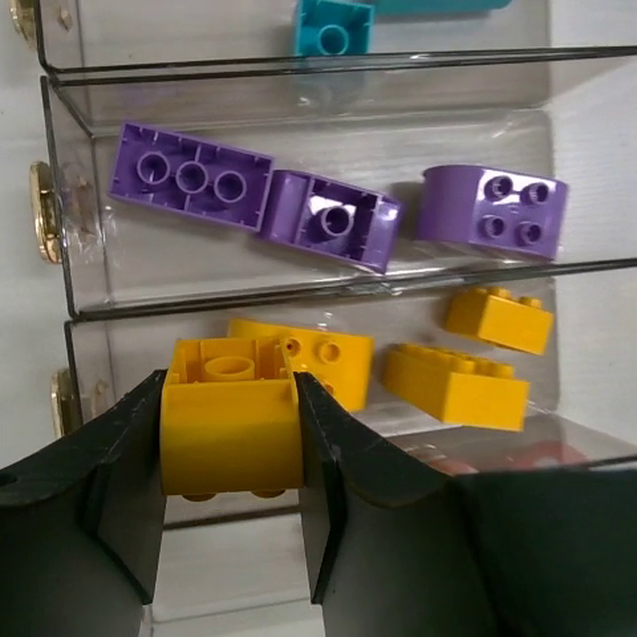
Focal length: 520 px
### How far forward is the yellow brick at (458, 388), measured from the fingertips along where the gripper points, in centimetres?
About 2.0cm along the axis.

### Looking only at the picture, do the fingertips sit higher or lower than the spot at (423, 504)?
In the picture, the fingertips appear higher than the spot at (423, 504).

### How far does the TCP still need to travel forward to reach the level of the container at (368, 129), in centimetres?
14.1cm or so.

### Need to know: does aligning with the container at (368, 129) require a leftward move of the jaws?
No

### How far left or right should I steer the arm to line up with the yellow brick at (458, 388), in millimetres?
My estimate is 82mm right.

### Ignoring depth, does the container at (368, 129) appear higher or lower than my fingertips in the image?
In the image, the container at (368, 129) appears higher than the fingertips.

